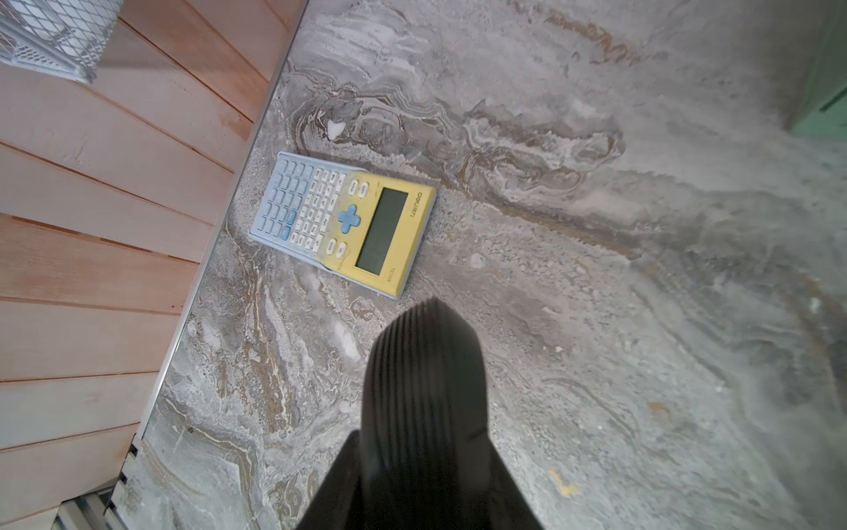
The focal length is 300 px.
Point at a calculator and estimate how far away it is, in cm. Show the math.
Location: (345, 217)
Endpoints: (323, 268), (360, 168)
Span in pixels = √((360 − 323)² + (268 − 168)²) = 107 px
Real span ≈ 7.8 cm
Depth = focal length × real span / span in pixels = 300 × 7.8 / 107 = 21.9 cm
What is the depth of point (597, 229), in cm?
17.6
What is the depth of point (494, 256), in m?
0.195
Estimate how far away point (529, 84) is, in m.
0.207
